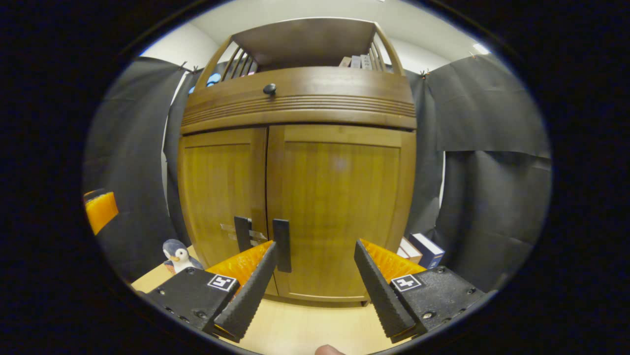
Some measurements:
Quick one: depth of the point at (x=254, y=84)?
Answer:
The camera's distance to the point at (x=254, y=84) comes out to 25.9 centimeters.
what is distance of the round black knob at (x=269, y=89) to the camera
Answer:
From the viewpoint of this photo, the round black knob at (x=269, y=89) is 24.0 centimeters away.
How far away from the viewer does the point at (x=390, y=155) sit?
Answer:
In this image, the depth of the point at (x=390, y=155) is roughly 25.1 centimeters.
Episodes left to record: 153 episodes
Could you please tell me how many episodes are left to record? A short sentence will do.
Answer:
There are 153 episodes left to record.
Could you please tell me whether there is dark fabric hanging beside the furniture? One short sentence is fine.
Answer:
Yes, dark fabric hangs on both sides of it.
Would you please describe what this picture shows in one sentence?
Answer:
A fisheye view shows two black and orange gripper jaws in front of a wooden cabinet with two closed doors, with dark cloth hanging on both sides.
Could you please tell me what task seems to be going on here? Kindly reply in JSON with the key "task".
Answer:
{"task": "approaching a piece of wooden furniture with a gripper, possibly to open it"}
